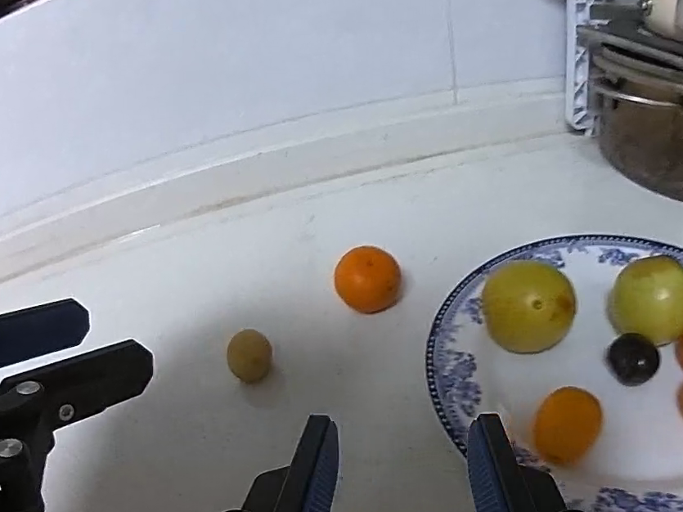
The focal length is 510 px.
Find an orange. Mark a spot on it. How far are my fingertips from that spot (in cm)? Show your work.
Where the fingertips would meet: pixel (408, 431), depth ≈ 12.9 cm
Orange: pixel (367, 280), depth ≈ 29.1 cm
Forward = object depth − fingertip depth = 29.1 − 12.9 = 16.2 cm
Right of the fingertips ≈ -2.2 cm
Down from the fingertips ≈ -4.4 cm
Distance = √(forward² + right² + down²) = √(16.2² + (-2.2)² + (-4.4)²) = 16.9 cm
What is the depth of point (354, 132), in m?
0.445
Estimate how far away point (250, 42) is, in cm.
38.2
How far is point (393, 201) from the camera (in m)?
0.416
